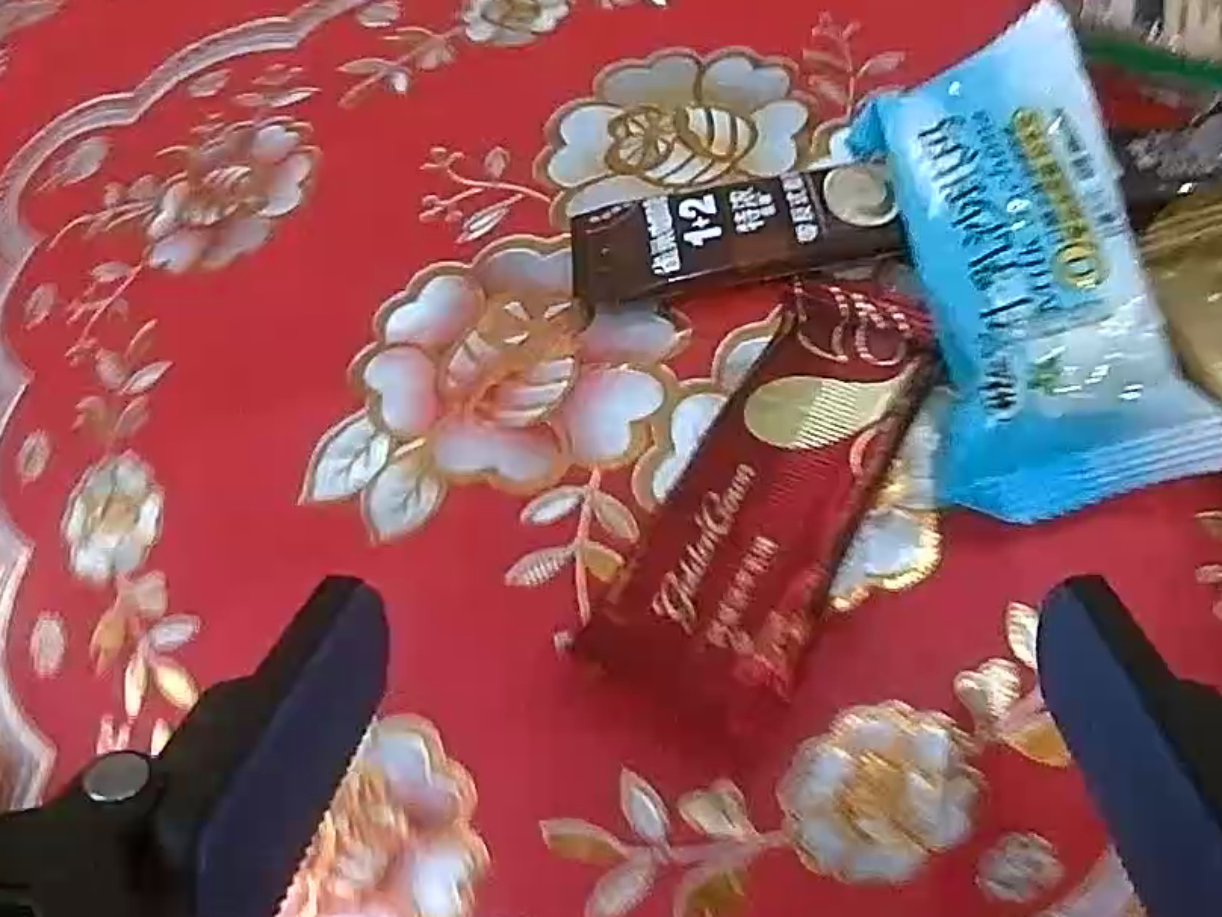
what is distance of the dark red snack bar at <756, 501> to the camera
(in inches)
5.6 in
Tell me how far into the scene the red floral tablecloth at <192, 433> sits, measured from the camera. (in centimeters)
16.9 cm
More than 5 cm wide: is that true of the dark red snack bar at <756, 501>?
No
